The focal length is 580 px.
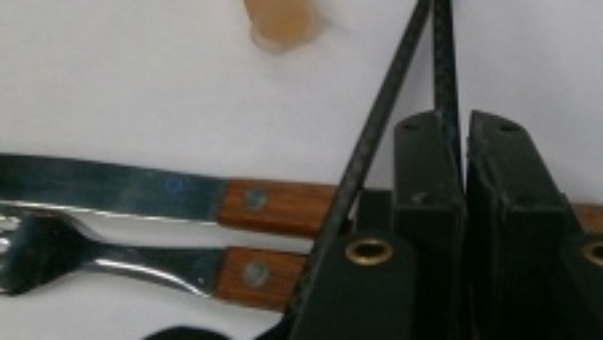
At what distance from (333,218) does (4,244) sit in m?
0.093

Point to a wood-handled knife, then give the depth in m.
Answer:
[97,186], 0.171 m

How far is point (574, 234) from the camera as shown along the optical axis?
0.068 meters

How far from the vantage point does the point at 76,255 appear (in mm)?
166

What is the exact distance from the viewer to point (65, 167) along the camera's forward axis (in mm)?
176

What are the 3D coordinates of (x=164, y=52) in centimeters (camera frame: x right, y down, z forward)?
(-4.2, -3.8, 19.0)

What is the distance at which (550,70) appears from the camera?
154 millimetres

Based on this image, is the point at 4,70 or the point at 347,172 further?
the point at 4,70

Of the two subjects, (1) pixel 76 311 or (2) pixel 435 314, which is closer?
(2) pixel 435 314

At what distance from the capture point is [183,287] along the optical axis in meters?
0.154

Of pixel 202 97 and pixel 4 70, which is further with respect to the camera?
pixel 4 70

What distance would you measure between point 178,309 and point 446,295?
96mm

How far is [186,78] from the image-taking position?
18.4 cm

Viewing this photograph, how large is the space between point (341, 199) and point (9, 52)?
0.132 meters

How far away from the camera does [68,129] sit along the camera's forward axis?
0.187 metres

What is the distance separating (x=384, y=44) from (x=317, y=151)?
40 mm

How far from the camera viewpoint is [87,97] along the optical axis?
0.190 metres

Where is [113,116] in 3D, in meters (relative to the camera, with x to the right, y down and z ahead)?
(-0.055, -0.017, 0.185)
